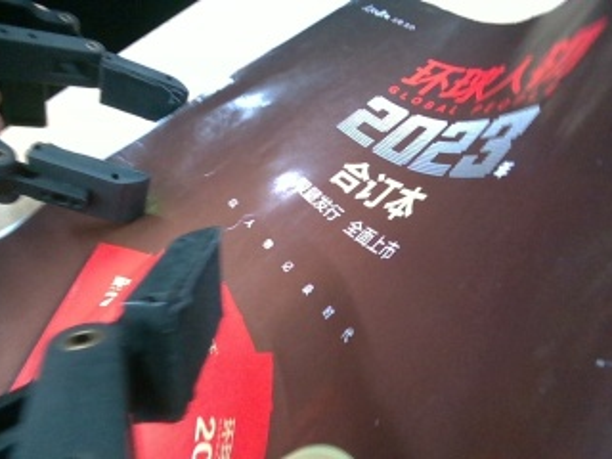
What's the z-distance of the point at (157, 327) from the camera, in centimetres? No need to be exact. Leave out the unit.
6
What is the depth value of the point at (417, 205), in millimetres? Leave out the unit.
138
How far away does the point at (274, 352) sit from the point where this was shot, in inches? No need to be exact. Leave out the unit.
5
